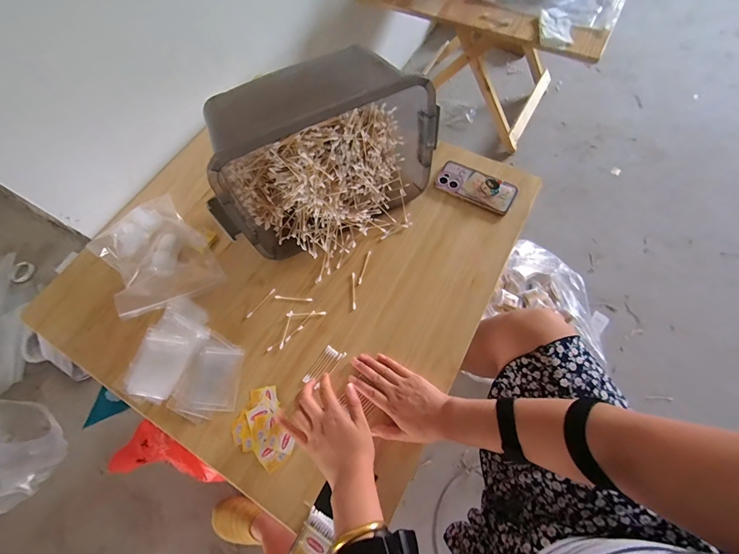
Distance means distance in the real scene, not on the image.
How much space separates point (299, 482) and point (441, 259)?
44.1 centimetres

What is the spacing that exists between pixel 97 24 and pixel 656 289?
6.517ft

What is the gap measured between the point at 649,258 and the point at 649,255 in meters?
0.012

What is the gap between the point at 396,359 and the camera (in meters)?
0.551

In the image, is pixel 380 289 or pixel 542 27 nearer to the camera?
pixel 380 289

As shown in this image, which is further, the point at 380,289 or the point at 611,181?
the point at 611,181

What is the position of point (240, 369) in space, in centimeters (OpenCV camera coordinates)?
(-22.4, 16.1, 55.0)

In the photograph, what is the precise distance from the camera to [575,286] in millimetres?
999

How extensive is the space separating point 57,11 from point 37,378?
1.150 m

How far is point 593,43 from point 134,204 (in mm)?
1248

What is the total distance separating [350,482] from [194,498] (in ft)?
2.627

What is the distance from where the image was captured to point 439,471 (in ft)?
2.938

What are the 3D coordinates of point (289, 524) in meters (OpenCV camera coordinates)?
(-0.117, 0.360, 0.462)

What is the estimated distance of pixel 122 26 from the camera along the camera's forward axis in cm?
94.4

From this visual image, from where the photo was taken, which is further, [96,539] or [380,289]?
[96,539]

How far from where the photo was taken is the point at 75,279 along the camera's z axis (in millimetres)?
624

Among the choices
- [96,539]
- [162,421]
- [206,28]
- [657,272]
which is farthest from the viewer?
[657,272]

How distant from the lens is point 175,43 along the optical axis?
1.027m

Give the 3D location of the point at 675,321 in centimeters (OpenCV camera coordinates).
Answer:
(102.0, 14.7, 105.7)

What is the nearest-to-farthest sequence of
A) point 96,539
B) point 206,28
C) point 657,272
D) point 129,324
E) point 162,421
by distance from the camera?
1. point 162,421
2. point 129,324
3. point 96,539
4. point 206,28
5. point 657,272

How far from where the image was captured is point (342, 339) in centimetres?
56.5

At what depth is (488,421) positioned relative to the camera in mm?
413

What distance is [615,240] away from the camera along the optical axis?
124.9cm
